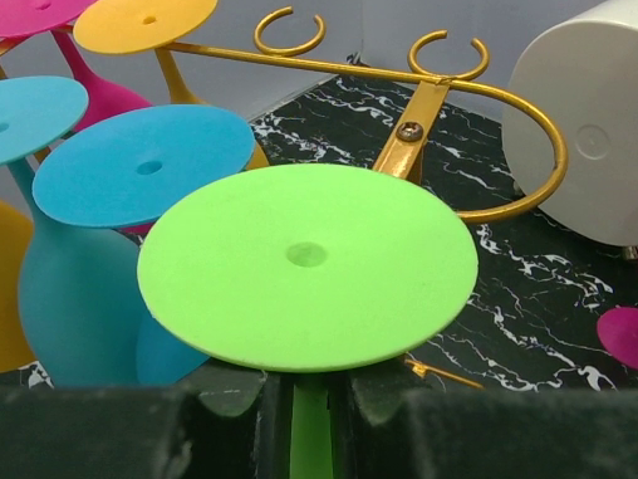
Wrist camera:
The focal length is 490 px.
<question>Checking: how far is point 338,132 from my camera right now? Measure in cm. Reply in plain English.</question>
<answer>The estimated depth of point 338,132 from the camera is 77.9 cm.</answer>
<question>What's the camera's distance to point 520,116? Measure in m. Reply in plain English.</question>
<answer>The depth of point 520,116 is 0.558 m.</answer>
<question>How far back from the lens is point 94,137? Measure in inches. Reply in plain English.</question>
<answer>The camera sees point 94,137 at a depth of 7.2 in.</answer>
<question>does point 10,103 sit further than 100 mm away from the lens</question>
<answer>Yes</answer>
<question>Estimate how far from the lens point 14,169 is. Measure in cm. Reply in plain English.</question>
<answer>The camera is separated from point 14,169 by 20.3 cm.</answer>
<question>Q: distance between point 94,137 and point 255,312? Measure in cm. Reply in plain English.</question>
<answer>Taking depth into account, point 94,137 and point 255,312 are 12.4 cm apart.</answer>
